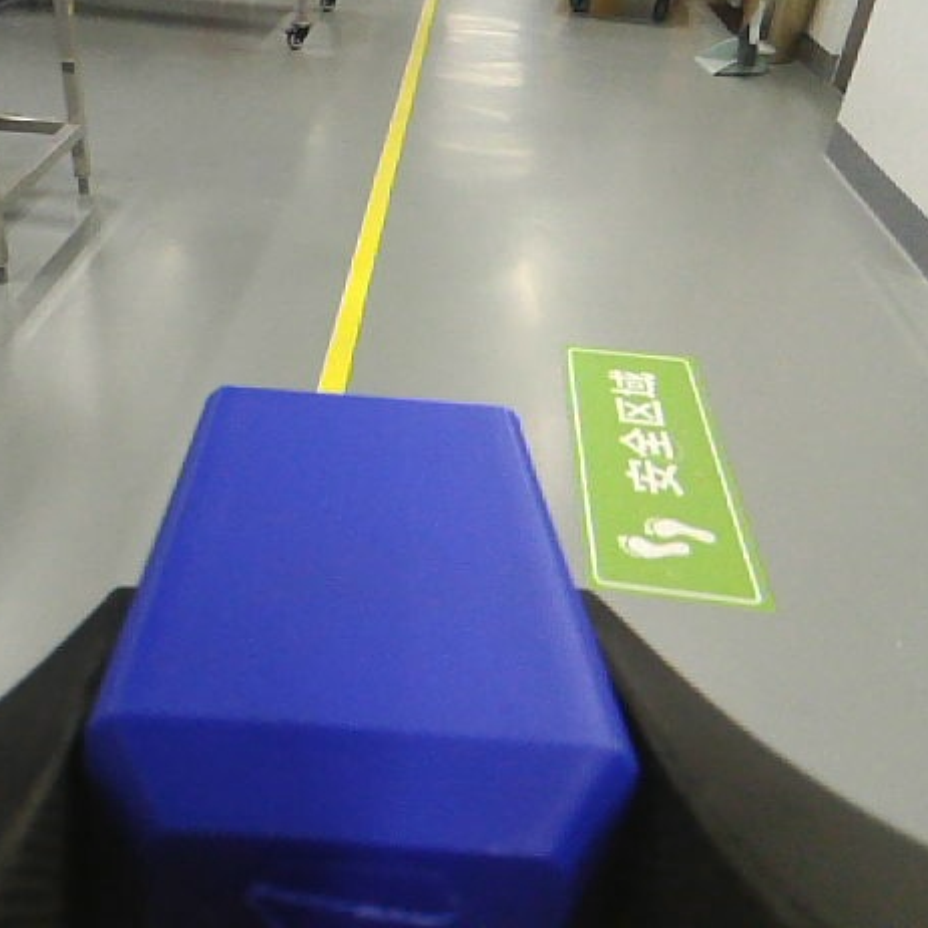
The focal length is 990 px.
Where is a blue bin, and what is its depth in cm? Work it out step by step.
Pixel: (354, 726)
Opposite edges: (113, 658), (599, 658)
Span in pixels = 599 - 113 = 486 px
Actual span: about 4.6 cm
Distance = focal length * actual span / span in pixels = 990 * 4.6 / 486 = 9.4 cm
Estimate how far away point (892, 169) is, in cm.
286.2
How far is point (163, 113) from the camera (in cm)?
335.9
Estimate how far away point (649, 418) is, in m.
1.978
